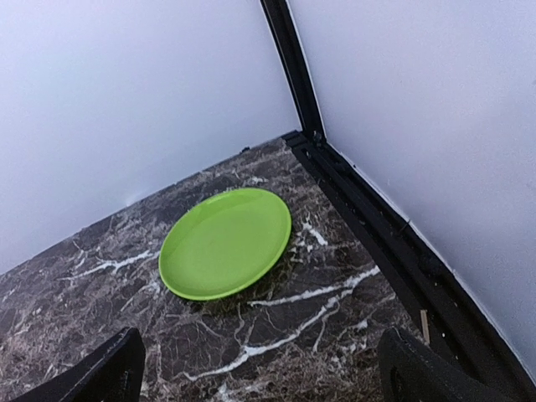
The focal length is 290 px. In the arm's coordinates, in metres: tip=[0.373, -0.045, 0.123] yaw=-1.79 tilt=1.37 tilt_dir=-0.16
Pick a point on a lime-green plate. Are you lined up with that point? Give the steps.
Lime-green plate: pixel (226, 243)
Spot straight below the gripper: below the image
Error right in the image ≈ -0.073 m
Error up in the image ≈ 0.169 m
Image right, in the arm's axes = (cos(yaw), sin(yaw)) = (cos(-1.79), sin(-1.79)) = (-0.217, -0.976)
Image up, in the arm's axes = (-sin(yaw), cos(yaw)) = (0.976, -0.217)
Move = error right × image right + error up × image up = -0.073 × (-0.217, -0.976) + 0.169 × (0.976, -0.217) = (0.181, 0.035) m
New position = tip + move = (0.373, -0.045) + (0.181, 0.035) = (0.554, -0.010) m
Length of the move = √(0.181² + 0.035²) = 0.184 m
Lined up (within 0.02 m)? 0.184 ≥ 0.02, so no
